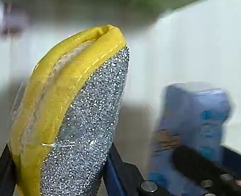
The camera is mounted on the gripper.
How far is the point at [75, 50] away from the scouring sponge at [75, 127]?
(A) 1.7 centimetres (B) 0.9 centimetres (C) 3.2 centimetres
C
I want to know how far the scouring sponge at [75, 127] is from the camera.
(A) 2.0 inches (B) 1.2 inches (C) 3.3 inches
C
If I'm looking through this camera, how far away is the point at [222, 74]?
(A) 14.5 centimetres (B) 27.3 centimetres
B
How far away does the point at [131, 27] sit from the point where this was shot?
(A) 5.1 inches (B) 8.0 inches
B
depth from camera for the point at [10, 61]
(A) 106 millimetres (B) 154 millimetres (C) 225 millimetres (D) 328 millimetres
B
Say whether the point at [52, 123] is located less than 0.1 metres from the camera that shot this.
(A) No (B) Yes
B
